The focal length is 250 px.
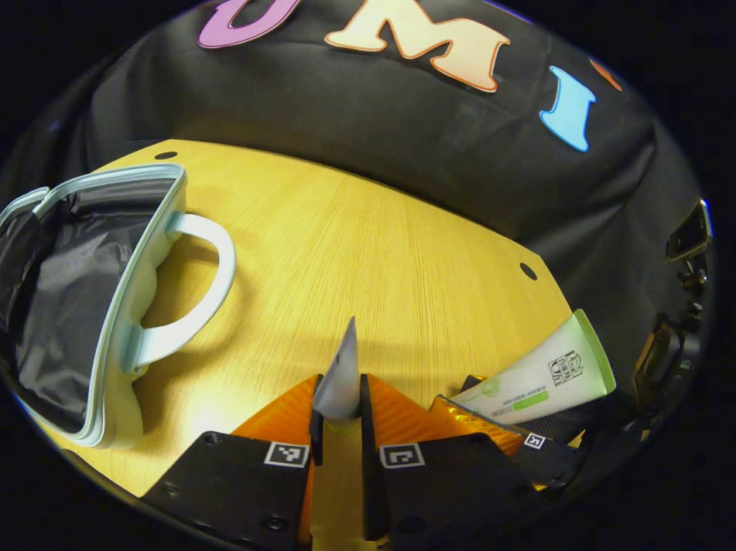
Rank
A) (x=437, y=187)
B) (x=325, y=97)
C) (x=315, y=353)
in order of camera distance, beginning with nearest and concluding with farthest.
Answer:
(x=315, y=353)
(x=325, y=97)
(x=437, y=187)

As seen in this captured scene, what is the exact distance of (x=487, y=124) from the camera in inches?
14.61

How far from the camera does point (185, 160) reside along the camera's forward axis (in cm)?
35.4

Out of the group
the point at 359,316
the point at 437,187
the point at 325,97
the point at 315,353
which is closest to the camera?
the point at 315,353

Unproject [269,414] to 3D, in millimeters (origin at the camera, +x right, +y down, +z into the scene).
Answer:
(-42, 71, 88)

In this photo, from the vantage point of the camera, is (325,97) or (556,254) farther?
(556,254)

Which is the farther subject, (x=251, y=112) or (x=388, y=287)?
(x=251, y=112)

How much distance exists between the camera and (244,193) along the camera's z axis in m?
0.33

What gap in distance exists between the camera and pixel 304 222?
1.040 ft

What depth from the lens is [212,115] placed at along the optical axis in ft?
1.24

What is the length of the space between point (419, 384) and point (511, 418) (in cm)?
11.0

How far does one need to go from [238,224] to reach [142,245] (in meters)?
0.16

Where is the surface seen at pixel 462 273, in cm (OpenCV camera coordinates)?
(14.5, -0.3, 36.0)

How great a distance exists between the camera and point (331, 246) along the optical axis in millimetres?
300

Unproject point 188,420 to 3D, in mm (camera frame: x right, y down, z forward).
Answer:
(-123, 117, 110)

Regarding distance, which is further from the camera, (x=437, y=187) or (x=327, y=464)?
(x=437, y=187)

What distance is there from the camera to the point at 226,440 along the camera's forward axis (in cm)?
5.8

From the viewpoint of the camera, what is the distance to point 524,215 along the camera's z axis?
20.04 inches

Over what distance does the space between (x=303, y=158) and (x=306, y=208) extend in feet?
0.77

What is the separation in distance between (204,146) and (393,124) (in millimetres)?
441

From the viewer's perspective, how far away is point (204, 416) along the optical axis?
4.66 inches

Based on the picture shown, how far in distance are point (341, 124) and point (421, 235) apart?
0.30 meters

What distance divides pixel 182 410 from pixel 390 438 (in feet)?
0.49
